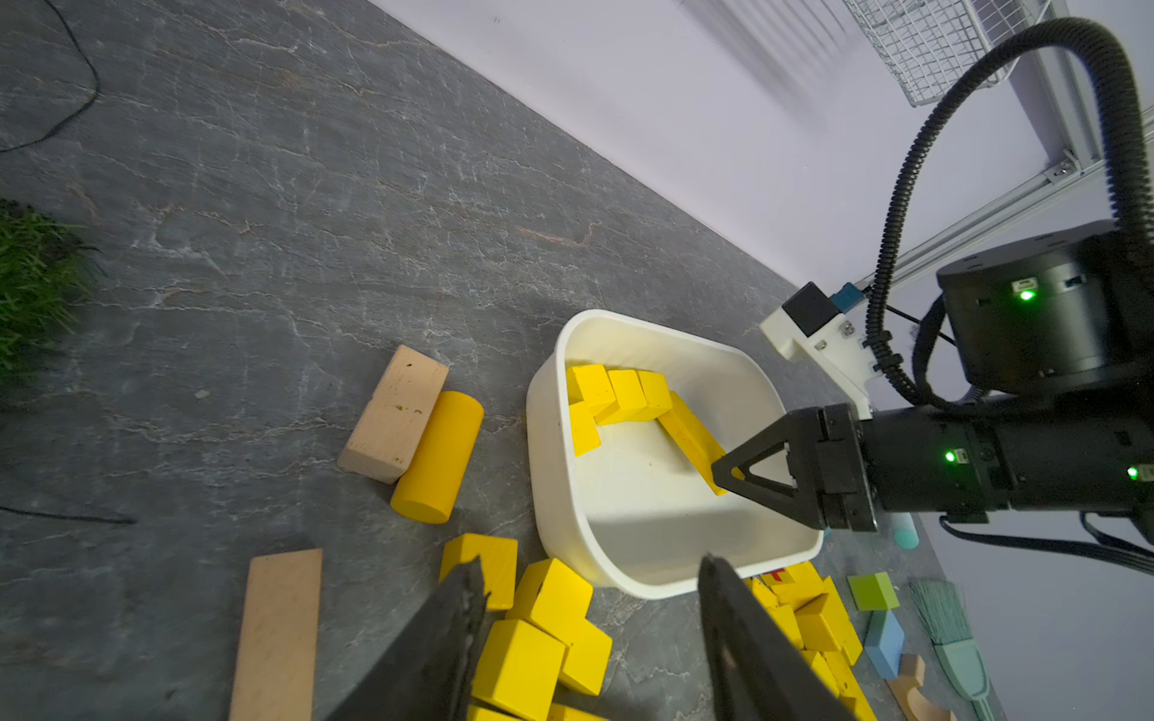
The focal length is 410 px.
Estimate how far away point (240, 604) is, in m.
0.16
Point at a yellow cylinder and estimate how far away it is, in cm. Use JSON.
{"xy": [427, 489], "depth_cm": 19.8}
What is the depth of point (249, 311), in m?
0.21
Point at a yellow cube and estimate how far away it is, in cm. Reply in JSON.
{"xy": [494, 549], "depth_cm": 20.2}
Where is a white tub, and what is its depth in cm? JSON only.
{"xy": [631, 517], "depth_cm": 29.7}
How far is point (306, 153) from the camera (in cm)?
27.3
